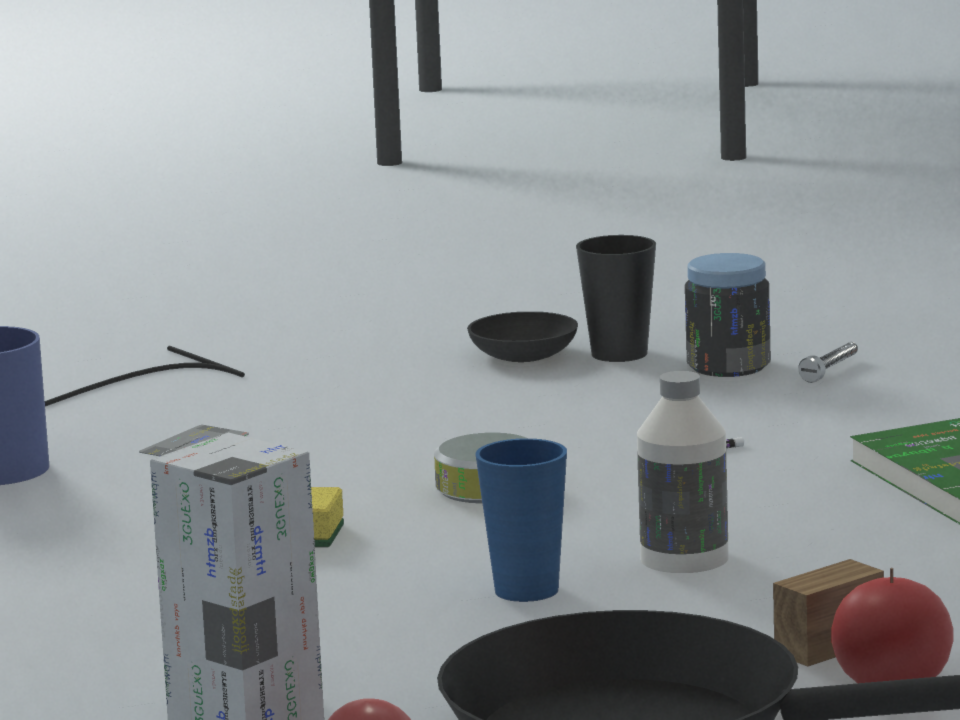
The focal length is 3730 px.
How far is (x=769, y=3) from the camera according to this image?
16.163 ft

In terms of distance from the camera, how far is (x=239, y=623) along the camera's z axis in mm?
2394

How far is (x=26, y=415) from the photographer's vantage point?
10.065 ft

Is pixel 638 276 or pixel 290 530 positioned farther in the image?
pixel 638 276

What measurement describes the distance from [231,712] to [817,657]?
1.434ft

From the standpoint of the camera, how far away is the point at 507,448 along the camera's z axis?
2771 millimetres

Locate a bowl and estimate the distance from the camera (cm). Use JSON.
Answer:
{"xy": [523, 335], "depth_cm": 340.6}

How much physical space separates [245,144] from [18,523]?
1333 millimetres

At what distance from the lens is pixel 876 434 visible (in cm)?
303.5

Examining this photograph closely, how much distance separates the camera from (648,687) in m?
2.563

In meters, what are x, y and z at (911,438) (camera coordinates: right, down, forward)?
(0.349, 0.064, 3.021)

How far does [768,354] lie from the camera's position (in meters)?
3.295

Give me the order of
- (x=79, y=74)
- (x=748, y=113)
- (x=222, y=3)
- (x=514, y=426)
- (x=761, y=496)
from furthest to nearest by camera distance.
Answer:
1. (x=222, y=3)
2. (x=79, y=74)
3. (x=748, y=113)
4. (x=514, y=426)
5. (x=761, y=496)

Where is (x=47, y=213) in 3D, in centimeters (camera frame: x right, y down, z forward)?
(-46.0, -15.6, 396.9)

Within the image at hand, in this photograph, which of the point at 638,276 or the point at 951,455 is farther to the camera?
the point at 638,276

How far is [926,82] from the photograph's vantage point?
4.417 metres

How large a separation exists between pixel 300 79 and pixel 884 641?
2199 mm

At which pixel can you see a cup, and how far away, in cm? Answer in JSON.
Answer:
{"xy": [617, 294], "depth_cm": 331.7}

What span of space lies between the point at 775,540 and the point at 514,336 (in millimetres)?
602
